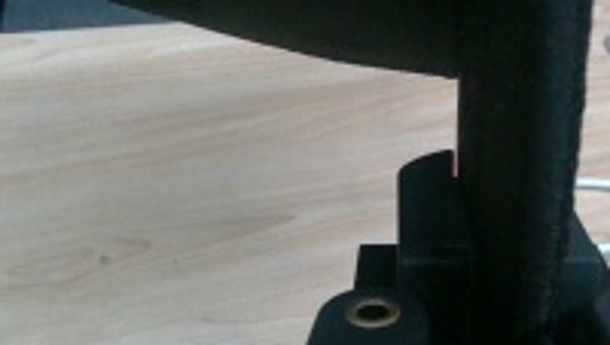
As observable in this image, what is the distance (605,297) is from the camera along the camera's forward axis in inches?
2.90

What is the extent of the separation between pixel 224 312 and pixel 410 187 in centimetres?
22.4

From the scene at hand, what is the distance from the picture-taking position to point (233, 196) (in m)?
0.360

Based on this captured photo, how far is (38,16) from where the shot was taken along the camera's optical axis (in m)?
1.584

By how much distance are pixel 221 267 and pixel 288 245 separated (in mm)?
35

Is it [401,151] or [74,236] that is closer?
[74,236]

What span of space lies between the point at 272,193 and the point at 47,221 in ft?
0.359

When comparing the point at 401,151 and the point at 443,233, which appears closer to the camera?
the point at 443,233

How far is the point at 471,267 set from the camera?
0.258 ft

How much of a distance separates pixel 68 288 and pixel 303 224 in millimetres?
112

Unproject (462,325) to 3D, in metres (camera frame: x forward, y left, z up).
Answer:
(0.081, -0.020, -0.019)

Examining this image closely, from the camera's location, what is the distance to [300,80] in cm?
44.0

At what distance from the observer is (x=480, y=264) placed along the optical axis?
3.04 inches

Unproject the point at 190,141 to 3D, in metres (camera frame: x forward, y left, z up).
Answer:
(0.390, 0.062, 0.017)

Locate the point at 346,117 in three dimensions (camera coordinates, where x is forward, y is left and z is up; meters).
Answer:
(0.415, -0.027, 0.034)

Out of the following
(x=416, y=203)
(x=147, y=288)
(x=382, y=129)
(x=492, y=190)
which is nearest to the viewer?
(x=492, y=190)

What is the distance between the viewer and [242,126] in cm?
40.2

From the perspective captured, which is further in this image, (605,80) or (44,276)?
(605,80)

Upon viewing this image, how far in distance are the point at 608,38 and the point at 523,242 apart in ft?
1.701

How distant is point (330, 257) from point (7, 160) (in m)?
0.176

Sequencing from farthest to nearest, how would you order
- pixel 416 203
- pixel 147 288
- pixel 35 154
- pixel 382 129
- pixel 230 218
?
pixel 382 129 > pixel 35 154 > pixel 230 218 > pixel 147 288 > pixel 416 203

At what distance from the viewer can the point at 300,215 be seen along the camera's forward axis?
353 millimetres

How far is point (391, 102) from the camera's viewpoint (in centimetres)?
43.0
